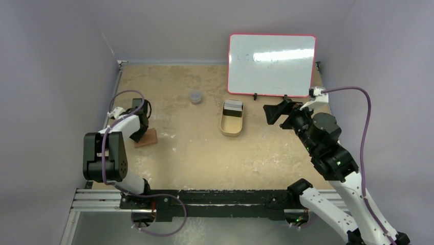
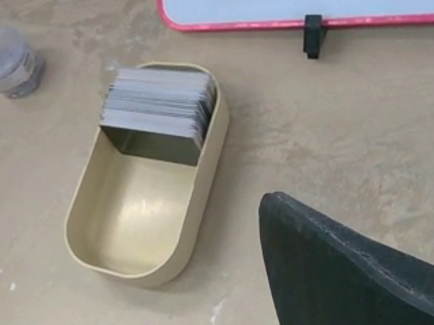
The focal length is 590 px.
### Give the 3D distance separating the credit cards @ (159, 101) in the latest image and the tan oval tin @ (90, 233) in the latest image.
Approx. 12.8 cm.

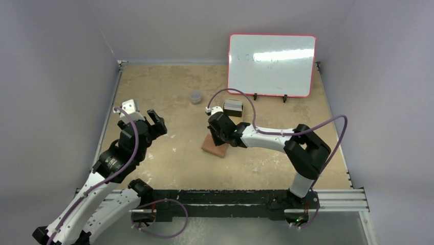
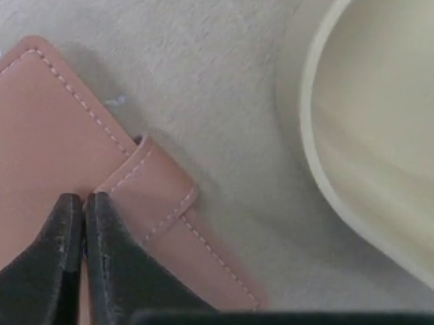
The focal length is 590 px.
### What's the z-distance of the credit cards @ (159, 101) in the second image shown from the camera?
Approx. 47.8 cm.

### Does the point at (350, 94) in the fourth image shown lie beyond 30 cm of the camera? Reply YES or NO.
NO.

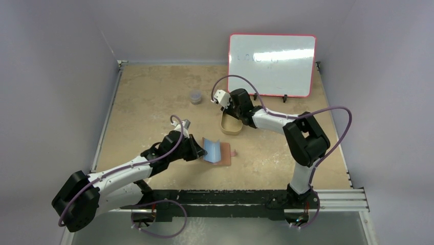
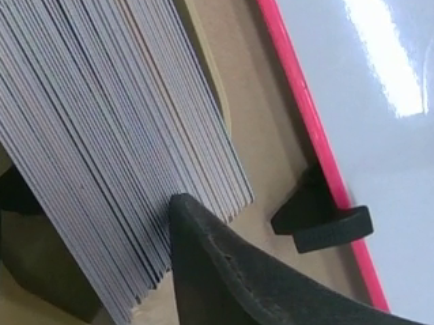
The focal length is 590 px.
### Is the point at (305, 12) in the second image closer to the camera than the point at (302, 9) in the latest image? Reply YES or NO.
NO.

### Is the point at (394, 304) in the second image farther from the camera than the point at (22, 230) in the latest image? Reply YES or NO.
NO.

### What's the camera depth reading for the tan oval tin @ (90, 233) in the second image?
Approx. 50.0 cm.

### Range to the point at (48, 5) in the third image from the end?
Approx. 16.1 cm.

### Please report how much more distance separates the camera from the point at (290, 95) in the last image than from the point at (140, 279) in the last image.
Approx. 11.4 cm.

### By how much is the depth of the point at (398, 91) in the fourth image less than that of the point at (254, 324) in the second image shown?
27.4 cm.

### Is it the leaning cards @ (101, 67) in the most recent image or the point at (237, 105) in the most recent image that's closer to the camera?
The leaning cards @ (101, 67) in the most recent image.

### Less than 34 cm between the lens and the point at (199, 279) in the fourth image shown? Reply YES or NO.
YES.

